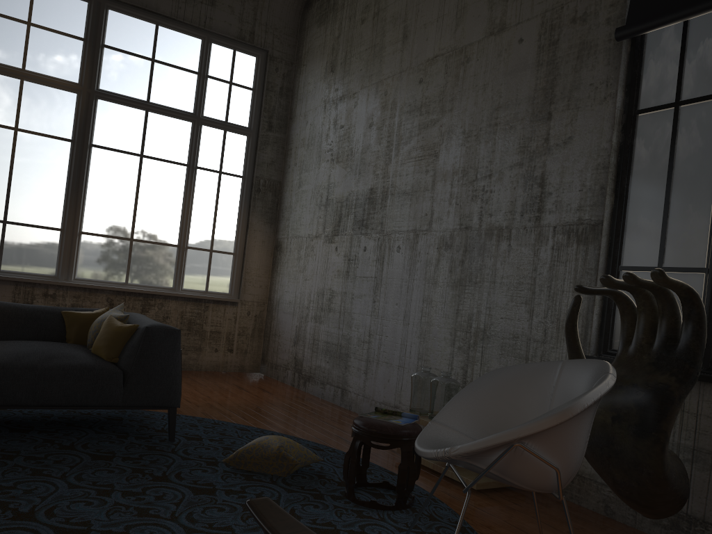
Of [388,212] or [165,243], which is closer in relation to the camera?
[388,212]

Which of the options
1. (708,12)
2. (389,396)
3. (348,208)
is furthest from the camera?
(348,208)

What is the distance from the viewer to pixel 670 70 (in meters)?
3.91

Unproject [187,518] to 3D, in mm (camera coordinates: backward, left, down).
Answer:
(-3052, 835, 1146)

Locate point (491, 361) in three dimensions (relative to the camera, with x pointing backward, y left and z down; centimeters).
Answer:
(-481, -106, 58)

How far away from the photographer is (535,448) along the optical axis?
2377mm

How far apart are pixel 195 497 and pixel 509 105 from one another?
3.70 metres

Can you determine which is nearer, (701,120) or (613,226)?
(701,120)

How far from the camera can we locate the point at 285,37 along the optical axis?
841 cm

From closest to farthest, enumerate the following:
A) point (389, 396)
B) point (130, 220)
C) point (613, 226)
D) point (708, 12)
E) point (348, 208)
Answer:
point (708, 12) → point (613, 226) → point (389, 396) → point (348, 208) → point (130, 220)

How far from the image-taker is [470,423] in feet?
9.66

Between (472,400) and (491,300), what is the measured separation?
1.95m

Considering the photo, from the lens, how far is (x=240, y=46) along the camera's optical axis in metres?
8.11

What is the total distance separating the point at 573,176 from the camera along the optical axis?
14.2 ft

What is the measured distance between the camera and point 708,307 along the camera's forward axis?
352cm

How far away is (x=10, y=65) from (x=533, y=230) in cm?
592

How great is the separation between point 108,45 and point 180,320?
3.39 m

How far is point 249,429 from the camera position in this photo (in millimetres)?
5074

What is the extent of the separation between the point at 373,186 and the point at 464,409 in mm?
3898

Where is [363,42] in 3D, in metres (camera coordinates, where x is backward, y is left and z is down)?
(-6.99, -0.08, -2.78)

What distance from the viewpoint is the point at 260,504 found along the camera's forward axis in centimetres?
174

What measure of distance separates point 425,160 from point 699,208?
8.65 feet

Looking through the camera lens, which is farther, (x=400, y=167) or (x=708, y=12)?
(x=400, y=167)
